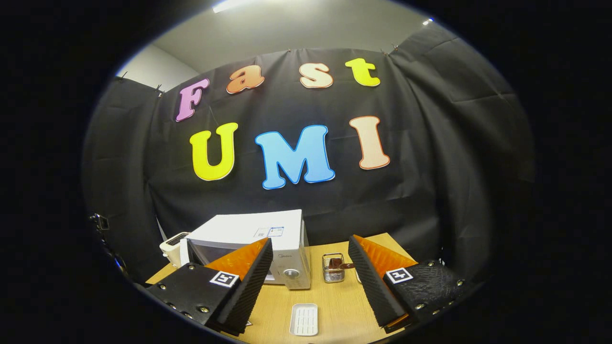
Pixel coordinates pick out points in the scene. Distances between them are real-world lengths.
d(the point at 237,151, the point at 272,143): 17.6 centimetres
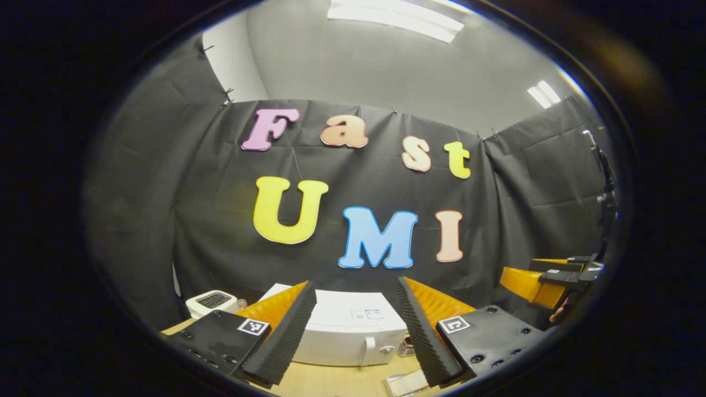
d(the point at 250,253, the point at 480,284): 121.3 centimetres
